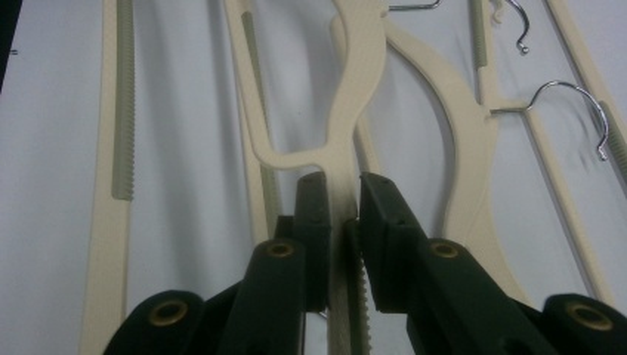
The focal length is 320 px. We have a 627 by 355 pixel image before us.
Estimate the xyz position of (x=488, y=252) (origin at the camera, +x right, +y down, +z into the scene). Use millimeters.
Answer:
(84, 35, 152)

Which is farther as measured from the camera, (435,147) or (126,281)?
(435,147)

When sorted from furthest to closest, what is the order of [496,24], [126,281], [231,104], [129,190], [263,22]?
[496,24] → [263,22] → [231,104] → [129,190] → [126,281]

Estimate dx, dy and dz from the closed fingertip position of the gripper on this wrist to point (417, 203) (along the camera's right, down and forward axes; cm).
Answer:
(4.3, 0.4, 4.5)

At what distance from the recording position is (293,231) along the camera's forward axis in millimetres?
75

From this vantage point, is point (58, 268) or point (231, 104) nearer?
point (58, 268)

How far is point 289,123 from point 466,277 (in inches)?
4.64

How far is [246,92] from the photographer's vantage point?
0.15m

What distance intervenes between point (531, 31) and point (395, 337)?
0.22m

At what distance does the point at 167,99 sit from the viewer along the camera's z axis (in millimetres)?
156

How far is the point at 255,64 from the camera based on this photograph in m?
0.17

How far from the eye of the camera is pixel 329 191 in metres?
0.10

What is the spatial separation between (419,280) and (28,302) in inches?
5.56

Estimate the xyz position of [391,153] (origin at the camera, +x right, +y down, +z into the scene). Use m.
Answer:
(0.041, -0.013, 0.165)

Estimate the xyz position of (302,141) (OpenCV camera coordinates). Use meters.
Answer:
(-0.005, -0.019, 0.159)

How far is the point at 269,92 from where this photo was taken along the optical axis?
0.544 feet

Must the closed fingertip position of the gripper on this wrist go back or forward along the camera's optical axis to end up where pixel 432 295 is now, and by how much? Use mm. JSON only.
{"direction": "back", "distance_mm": 52}

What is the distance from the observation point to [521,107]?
18.8 cm

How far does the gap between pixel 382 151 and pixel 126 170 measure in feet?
0.39

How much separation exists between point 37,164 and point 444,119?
198mm

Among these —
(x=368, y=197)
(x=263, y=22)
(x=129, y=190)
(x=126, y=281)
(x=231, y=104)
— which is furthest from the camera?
(x=263, y=22)

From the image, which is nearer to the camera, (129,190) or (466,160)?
(129,190)

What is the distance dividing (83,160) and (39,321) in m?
0.07

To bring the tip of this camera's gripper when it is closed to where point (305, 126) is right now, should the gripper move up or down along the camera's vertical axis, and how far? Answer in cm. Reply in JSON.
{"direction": "up", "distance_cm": 3.5}

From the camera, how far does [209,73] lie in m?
0.16

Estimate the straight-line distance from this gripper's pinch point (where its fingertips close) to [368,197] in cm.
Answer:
2.5

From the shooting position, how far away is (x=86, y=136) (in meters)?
0.14
